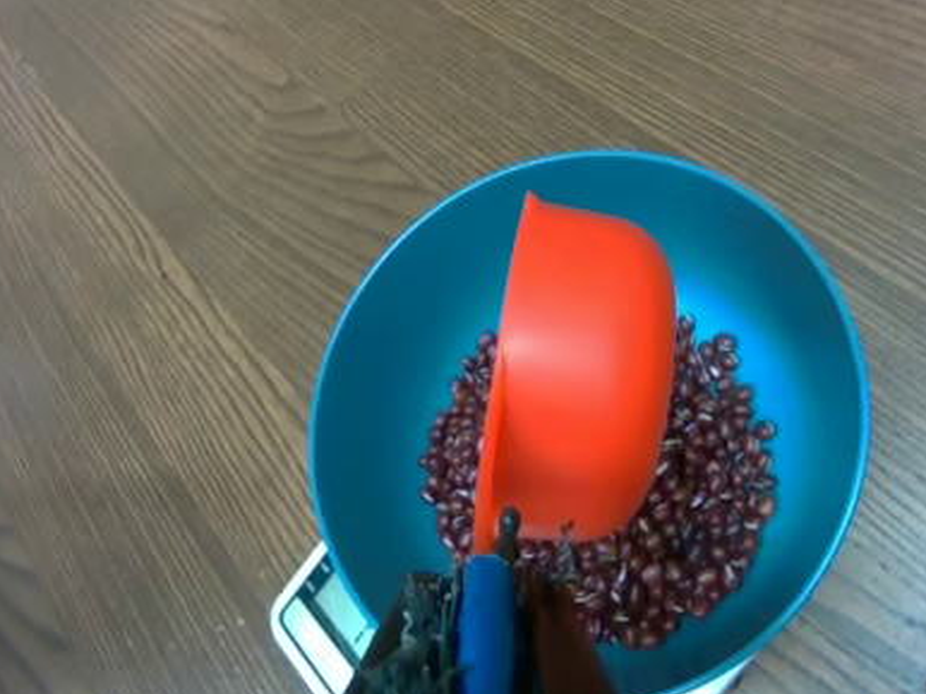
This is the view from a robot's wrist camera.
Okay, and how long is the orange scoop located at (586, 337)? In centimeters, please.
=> ~5.5 centimeters
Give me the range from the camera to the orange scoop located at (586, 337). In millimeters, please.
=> ~120 millimeters
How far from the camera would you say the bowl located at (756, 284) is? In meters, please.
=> ~0.255 meters
